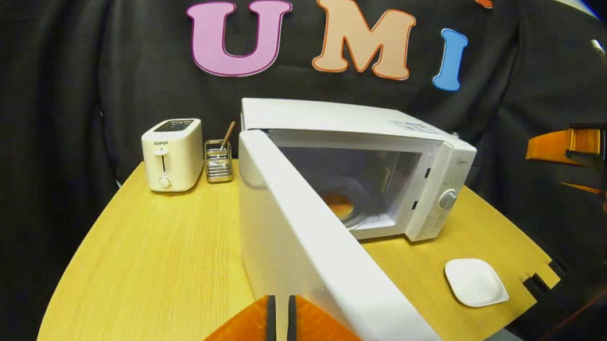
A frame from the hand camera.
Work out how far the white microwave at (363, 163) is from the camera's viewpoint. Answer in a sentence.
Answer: Its depth is about 58.4 cm.
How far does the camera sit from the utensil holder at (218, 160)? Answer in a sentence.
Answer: I'd estimate 67.1 cm.
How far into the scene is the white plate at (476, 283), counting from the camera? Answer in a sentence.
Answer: Its depth is about 37.4 cm.
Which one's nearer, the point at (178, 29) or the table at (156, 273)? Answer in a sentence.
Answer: The table at (156, 273) is in front.
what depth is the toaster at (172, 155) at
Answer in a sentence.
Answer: I'd say 53.8 cm.
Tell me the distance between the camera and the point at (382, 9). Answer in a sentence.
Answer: The depth is 62.0 cm.
